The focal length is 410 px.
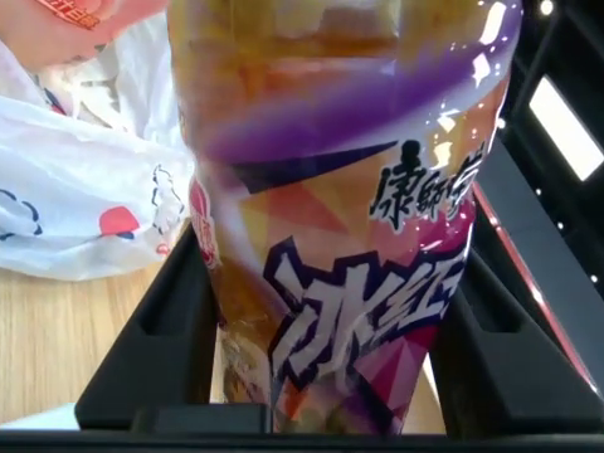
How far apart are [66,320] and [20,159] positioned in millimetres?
87

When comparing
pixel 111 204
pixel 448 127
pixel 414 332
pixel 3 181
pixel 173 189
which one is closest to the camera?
pixel 448 127

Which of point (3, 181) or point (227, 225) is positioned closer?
point (227, 225)

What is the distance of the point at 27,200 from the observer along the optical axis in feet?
0.637

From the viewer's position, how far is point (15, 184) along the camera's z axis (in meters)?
0.190

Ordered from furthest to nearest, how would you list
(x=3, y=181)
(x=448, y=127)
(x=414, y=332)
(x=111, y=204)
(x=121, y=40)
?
(x=121, y=40)
(x=111, y=204)
(x=3, y=181)
(x=414, y=332)
(x=448, y=127)

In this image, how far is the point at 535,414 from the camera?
0.065m

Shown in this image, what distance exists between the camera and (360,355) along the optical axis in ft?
0.275

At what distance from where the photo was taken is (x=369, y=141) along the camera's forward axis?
61mm

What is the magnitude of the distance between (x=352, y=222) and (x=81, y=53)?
0.284 m

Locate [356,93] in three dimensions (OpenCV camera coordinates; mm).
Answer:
(8, -18, 58)

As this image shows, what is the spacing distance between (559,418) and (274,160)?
0.195ft

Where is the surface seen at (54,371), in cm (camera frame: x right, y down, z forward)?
(-12.1, 7.1, 19.6)

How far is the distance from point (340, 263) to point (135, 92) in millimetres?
376

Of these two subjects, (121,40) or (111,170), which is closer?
(111,170)

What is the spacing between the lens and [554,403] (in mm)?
67

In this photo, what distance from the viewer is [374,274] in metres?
0.074

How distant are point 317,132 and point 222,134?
0.015m

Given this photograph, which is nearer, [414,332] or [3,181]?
[414,332]

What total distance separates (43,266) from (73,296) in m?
0.038

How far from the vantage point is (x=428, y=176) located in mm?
67

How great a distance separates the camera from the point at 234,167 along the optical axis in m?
0.065

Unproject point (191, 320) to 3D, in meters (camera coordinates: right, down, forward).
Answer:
(-0.022, 0.019, 0.082)
